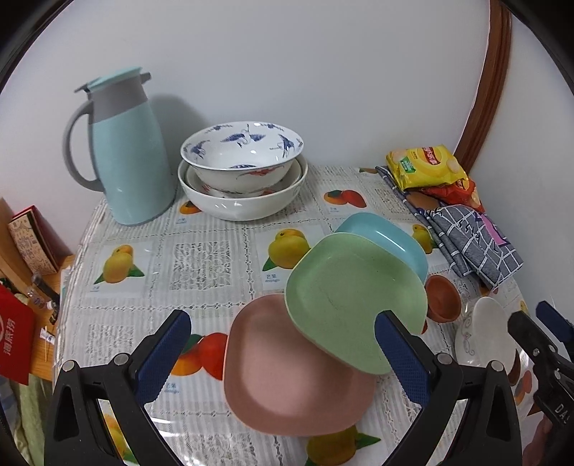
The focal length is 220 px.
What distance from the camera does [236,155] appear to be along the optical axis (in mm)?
362

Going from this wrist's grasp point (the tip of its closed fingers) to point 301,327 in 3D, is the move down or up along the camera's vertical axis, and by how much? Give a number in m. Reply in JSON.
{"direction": "down", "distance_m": 0.028}

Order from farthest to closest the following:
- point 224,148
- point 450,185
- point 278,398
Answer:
point 450,185 → point 224,148 → point 278,398

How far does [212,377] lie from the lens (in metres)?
0.186

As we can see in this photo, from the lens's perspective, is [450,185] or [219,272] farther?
[450,185]

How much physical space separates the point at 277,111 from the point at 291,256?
0.281 metres

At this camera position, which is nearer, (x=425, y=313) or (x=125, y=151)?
(x=425, y=313)

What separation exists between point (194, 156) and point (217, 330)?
0.827 feet

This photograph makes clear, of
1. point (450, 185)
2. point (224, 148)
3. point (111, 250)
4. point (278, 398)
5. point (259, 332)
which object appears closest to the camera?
point (278, 398)

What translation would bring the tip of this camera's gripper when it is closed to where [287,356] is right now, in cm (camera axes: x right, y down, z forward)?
(0.5, 7.2, 7.3)

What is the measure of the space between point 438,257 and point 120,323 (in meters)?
0.491

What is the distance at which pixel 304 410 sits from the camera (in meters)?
0.168

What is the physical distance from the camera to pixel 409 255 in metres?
0.291

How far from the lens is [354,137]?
1.416ft

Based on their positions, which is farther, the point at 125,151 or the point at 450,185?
the point at 450,185

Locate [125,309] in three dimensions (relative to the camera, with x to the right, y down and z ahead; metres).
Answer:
(-0.193, 0.074, 0.213)

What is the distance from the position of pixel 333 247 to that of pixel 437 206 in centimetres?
35.7

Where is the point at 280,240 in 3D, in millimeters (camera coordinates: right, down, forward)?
(-5, -12, 296)

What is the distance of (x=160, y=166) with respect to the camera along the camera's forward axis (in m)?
0.281

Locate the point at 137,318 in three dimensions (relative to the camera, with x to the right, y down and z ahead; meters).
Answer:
(-0.173, 0.081, 0.210)

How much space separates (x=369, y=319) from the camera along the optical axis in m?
0.206

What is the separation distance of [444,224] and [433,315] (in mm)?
182

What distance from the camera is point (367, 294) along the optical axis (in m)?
0.224

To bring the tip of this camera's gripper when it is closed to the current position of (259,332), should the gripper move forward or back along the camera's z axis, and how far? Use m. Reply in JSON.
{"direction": "forward", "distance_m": 0.083}

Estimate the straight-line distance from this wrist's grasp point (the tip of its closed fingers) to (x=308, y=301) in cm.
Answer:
8.8

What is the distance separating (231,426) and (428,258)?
1.217 feet

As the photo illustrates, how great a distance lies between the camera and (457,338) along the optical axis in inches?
7.99
